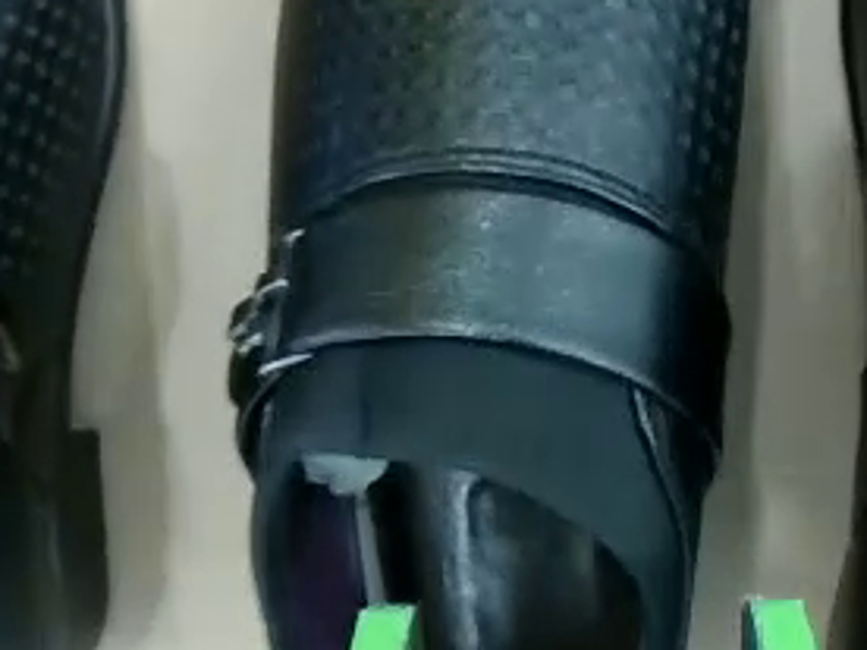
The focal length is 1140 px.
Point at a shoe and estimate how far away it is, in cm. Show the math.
Pixel: (507, 42)
Endpoints: (265, 270), (726, 301)
Apparent size = sqrt((726 - 265)**2 + (301 - 270)**2) = 462 px
True size ~ 6.8 cm
Distance from the camera = focal length * true size / apparent size = 1140 * 6.8 / 462 = 16.8 cm
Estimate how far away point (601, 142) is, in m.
0.155
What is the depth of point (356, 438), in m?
0.140
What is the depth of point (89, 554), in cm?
24.3
